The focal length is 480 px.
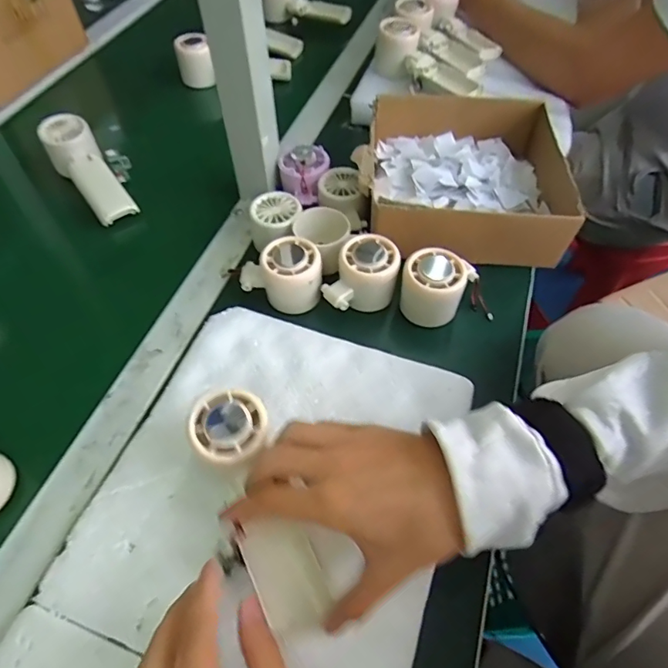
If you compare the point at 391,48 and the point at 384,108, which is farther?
the point at 391,48

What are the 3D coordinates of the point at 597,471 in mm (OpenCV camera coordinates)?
(144, 75, 263)

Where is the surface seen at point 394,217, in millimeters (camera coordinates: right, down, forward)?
(57, -110, 453)

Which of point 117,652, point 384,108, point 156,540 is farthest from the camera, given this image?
point 384,108

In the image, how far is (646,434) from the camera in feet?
0.87

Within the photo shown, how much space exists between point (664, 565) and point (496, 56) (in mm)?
622

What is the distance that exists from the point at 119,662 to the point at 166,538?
0.245 ft

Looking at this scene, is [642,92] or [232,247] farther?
[642,92]

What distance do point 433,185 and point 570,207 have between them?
13.9 cm

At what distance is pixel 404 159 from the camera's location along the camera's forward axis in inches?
21.43

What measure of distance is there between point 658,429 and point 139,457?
0.35 meters

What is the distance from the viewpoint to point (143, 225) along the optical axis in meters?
0.82

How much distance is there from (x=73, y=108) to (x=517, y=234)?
28.36 inches

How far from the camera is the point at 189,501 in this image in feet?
1.17

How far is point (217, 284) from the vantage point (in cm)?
48.9

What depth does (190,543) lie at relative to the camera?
13.35 inches

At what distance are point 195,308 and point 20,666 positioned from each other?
0.978 ft

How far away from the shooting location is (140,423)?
0.40m

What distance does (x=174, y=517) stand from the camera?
1.149 feet

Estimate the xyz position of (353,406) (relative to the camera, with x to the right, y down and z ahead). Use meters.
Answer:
(0.016, 0.060, 0.400)

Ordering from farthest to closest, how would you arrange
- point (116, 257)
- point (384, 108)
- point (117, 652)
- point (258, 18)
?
point (116, 257) > point (384, 108) > point (258, 18) > point (117, 652)

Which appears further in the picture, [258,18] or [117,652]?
[258,18]

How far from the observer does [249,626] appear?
0.26 m
